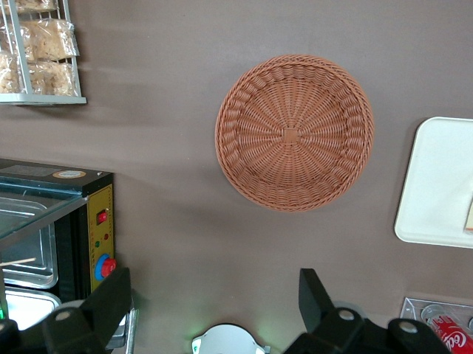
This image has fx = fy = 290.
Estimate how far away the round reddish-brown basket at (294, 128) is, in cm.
53.6
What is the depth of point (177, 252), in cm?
68.6
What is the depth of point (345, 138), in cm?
55.8
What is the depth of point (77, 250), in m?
0.552
